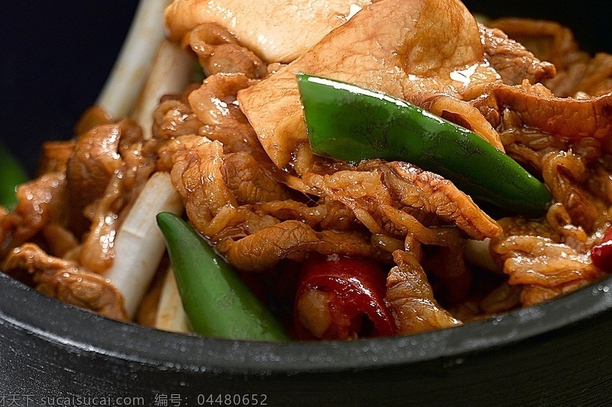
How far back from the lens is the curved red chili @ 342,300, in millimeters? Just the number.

288

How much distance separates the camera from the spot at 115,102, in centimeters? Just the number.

39.6

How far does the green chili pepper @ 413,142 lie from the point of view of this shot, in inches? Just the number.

11.3

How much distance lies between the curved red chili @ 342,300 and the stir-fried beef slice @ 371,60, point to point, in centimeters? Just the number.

5.7

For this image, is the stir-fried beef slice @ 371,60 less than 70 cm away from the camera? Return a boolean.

true

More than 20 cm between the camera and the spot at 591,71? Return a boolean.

true

